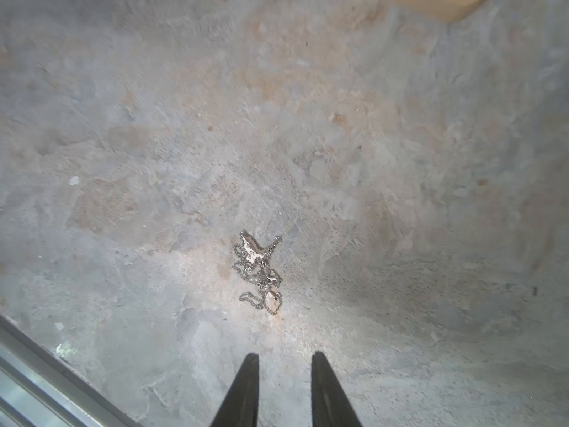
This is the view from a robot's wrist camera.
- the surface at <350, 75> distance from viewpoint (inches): 6.3
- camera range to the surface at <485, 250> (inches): 5.7
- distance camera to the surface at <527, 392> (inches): 5.5
